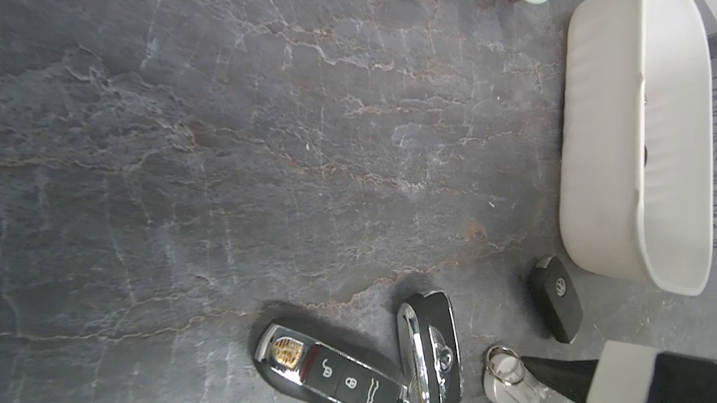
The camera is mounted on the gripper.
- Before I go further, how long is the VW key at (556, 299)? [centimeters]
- 6.4 cm
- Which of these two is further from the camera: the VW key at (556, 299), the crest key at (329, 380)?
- The VW key
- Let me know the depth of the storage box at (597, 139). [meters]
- 0.279 m
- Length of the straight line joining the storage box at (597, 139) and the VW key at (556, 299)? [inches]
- 4.5 in
